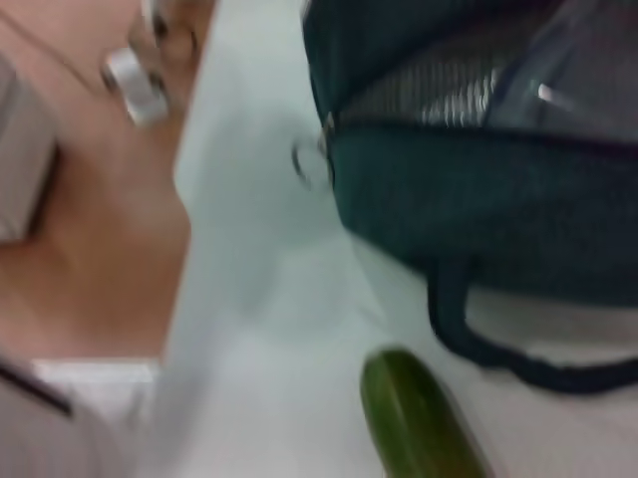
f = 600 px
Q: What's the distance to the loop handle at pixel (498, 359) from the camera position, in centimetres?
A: Roughly 28.7 cm.
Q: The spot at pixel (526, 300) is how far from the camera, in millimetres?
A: The spot at pixel (526, 300) sits about 334 mm away.
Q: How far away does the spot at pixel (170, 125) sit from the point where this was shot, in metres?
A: Close to 1.138 m.
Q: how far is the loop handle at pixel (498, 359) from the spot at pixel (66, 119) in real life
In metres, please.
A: I get 1.102 m.
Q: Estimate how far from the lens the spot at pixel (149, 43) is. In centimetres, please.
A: I'd estimate 127.3 cm.
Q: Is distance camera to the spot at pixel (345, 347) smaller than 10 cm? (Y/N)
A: N.
